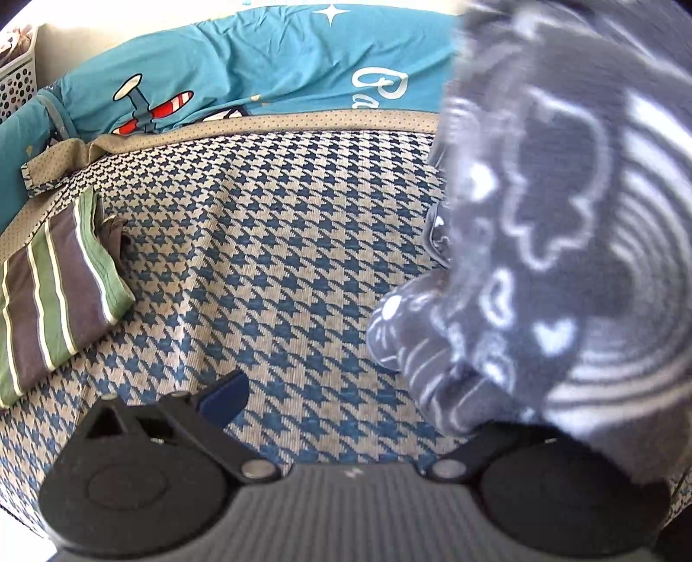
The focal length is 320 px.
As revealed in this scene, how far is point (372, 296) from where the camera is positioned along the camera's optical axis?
0.827 ft

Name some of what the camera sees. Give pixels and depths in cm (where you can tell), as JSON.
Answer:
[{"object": "white perforated basket", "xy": [17, 82]}, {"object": "houndstooth bed cover", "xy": [281, 268], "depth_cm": 26.3}]

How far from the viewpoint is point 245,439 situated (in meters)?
0.18

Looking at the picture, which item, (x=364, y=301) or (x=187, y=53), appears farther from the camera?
(x=187, y=53)

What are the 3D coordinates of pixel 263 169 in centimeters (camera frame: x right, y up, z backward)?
(-10.3, 14.6, -33.4)

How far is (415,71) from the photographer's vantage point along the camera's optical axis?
14.11 inches

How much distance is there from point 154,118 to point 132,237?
24.6 cm

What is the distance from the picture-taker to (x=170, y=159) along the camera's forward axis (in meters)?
0.35

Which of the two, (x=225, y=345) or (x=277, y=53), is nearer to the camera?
(x=225, y=345)

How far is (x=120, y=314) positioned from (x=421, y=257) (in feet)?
0.85

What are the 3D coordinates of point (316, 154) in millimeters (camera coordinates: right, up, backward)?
(-44, 169, -351)

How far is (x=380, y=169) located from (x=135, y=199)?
0.962 ft

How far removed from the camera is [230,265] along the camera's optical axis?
263mm

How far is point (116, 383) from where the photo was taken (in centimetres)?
19.2

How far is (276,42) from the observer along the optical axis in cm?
32.9

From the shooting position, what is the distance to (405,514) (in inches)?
1.87

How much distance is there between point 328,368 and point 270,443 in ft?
0.21

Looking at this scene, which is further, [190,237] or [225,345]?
[190,237]
